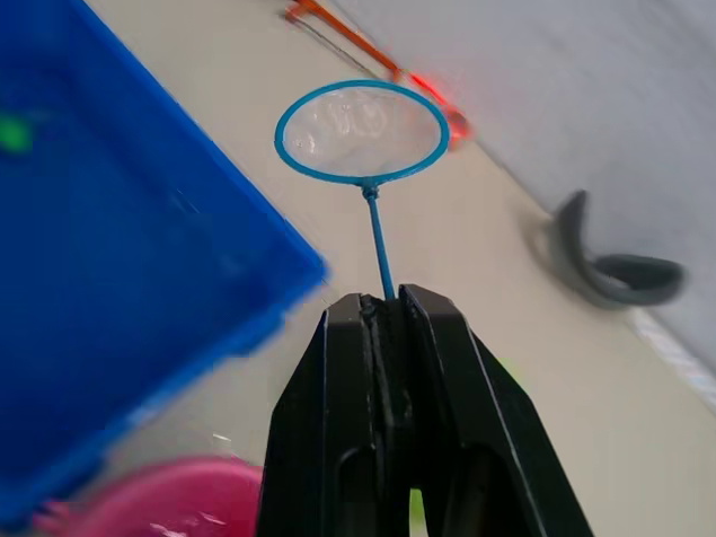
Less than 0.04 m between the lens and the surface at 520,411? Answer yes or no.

no

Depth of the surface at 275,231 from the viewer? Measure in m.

It's roughly 0.264 m from the lens.

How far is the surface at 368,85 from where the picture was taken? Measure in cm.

The depth is 19.7 cm.

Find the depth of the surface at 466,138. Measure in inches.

Looks like 24.8 in.

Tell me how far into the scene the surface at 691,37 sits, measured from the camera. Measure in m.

About 0.467 m.

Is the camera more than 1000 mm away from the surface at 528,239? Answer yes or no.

no

